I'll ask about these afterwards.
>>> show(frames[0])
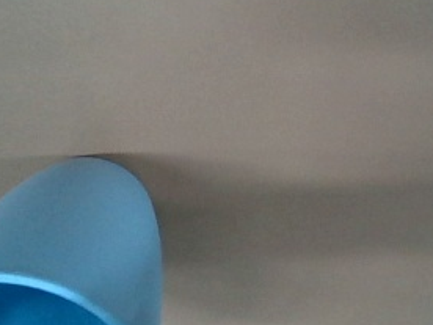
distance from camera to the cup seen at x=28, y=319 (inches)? about 9.2 inches
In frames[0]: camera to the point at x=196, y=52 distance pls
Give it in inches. about 9.2 inches
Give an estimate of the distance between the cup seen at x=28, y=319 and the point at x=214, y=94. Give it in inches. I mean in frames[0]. about 4.4 inches
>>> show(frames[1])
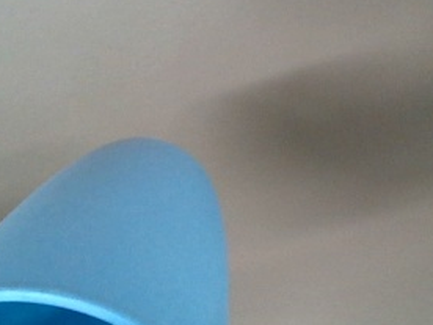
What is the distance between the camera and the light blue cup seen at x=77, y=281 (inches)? about 4.8 inches
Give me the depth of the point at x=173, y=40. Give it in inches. about 12.8 inches
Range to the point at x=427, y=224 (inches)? about 13.8 inches
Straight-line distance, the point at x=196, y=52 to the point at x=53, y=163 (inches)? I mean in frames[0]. about 3.0 inches
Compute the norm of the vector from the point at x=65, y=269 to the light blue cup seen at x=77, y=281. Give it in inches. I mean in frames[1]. about 0.2 inches
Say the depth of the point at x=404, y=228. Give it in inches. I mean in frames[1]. about 13.9 inches
